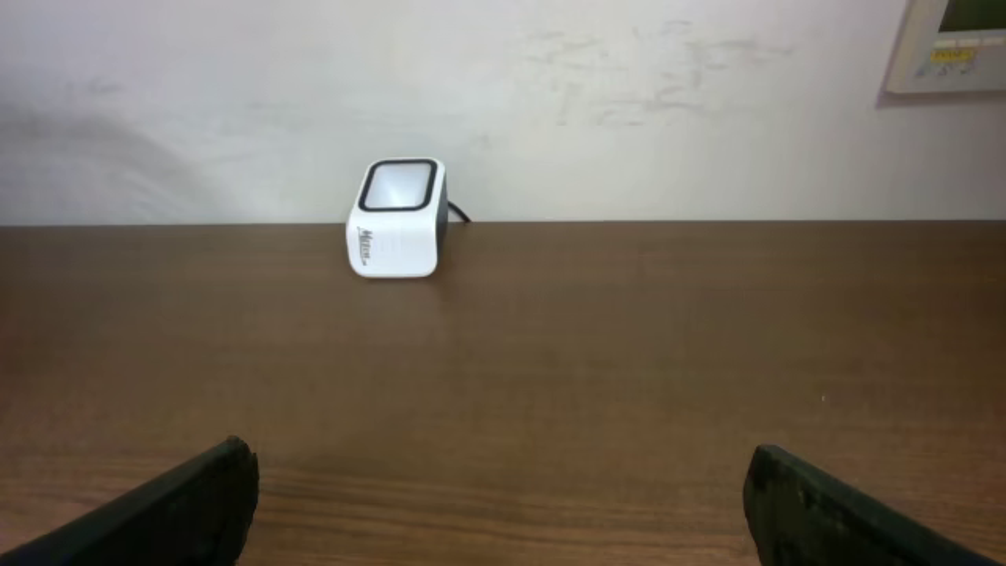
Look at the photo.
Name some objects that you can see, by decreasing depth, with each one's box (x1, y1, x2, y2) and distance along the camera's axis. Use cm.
1. white wall-mounted control panel: [887, 0, 1006, 94], 49.5 cm
2. white barcode scanner: [346, 159, 453, 278], 49.2 cm

